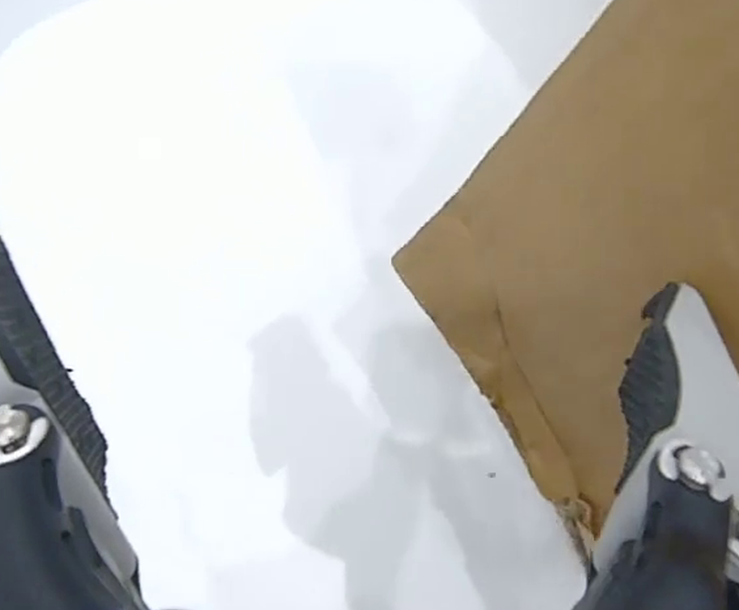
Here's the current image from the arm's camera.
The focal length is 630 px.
As for the point at x=62, y=197 and the point at x=717, y=71, the farther away is the point at x=62, y=197.
Measured from the camera, the point at x=321, y=96 is 27.1 centimeters away.
The depth of the point at x=527, y=37 is 27.2 centimeters.
Of the point at x=362, y=547 and the point at x=361, y=66, the more distant from the viewpoint is the point at x=361, y=66.
From the point at x=362, y=547 to the point at x=527, y=37 it is 22.1 centimeters.
